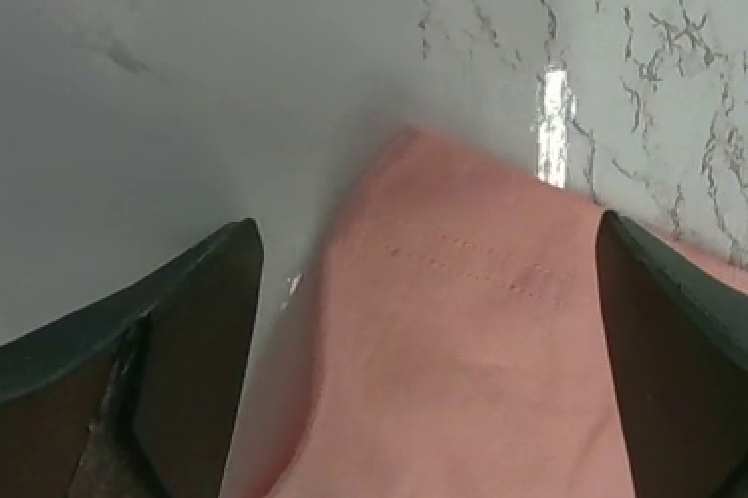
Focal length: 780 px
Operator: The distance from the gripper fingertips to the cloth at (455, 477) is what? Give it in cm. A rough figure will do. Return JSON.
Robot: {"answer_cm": 8}
